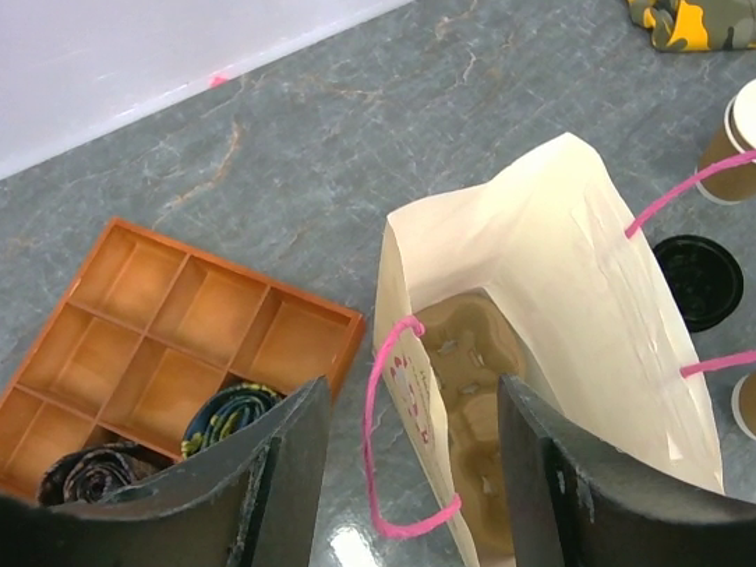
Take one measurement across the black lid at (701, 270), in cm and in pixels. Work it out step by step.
Real span ≈ 8.7 cm
Edges: (685, 235), (723, 319)
Apparent span = √((723 - 685)² + (319 - 235)²) = 92 px
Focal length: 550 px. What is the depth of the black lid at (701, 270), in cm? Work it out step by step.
Depth = focal length × real span / apparent span = 550 × 8.7 / 92 = 52.0 cm
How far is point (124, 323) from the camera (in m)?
0.493
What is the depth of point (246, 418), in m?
0.458
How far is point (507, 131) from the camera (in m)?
0.598
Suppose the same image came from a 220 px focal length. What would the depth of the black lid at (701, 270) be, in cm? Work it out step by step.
Depth = focal length × real span / apparent span = 220 × 8.7 / 92 = 20.8 cm
